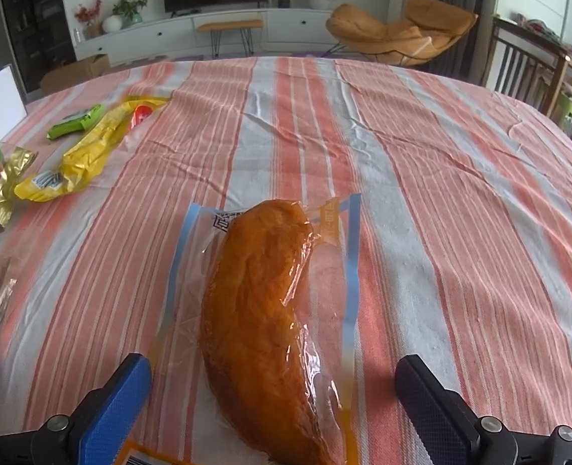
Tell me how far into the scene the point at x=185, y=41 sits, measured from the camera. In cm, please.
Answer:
212.4 cm.
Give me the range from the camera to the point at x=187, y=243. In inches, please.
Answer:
5.9 in.
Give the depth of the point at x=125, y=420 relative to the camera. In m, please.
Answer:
0.075 m.
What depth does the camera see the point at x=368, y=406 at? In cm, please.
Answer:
9.8 cm.
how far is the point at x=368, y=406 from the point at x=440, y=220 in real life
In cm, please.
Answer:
11.8 cm.
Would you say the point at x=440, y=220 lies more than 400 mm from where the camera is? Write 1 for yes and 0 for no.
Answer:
0
